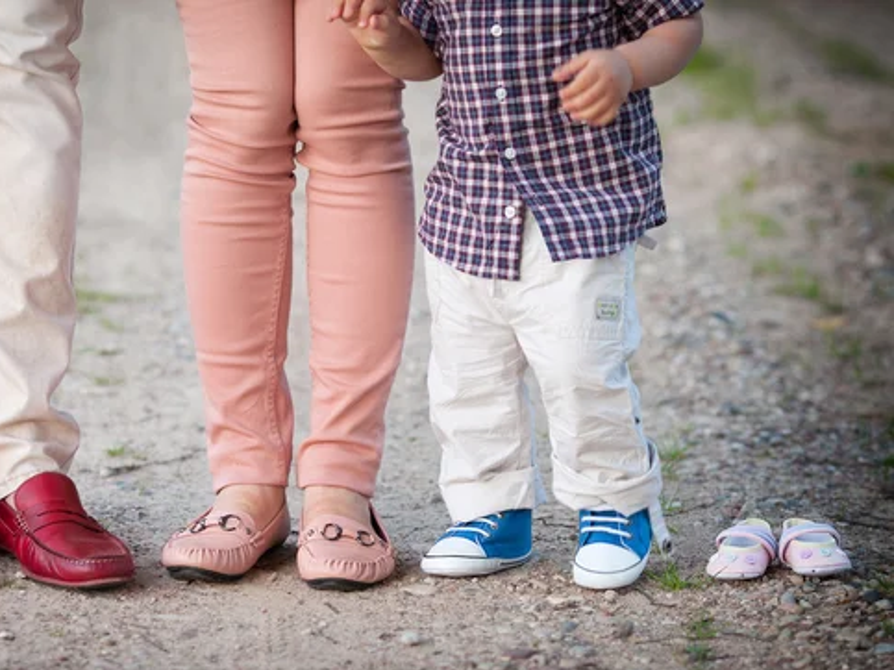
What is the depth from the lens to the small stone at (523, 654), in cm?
254.5
